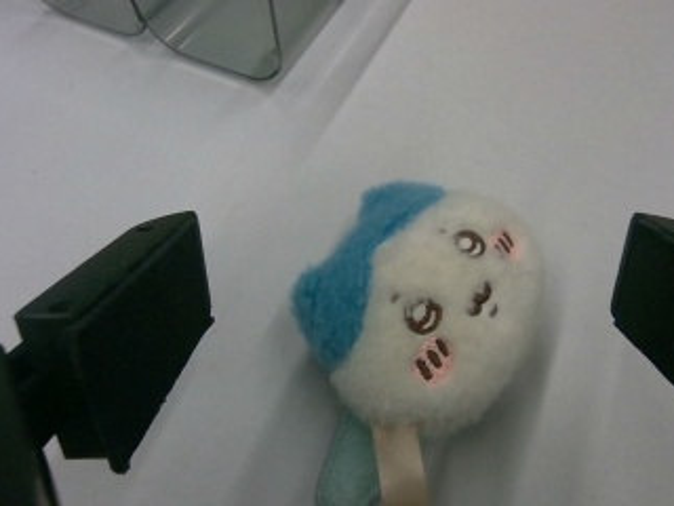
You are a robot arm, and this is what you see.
**Question:** Depth of the spot at pixel 159,251 from the viewer?
**Answer:** It's 0.081 meters away.

**Question:** Depth of the spot at pixel 217,184 from the viewer?
**Answer:** It's 0.160 meters away.

**Question:** Depth of the spot at pixel 460,460 from the viewer?
**Answer:** It's 0.116 meters away.

**Question:** Depth of the spot at pixel 508,351 from the viewer?
**Answer:** It's 0.102 meters away.

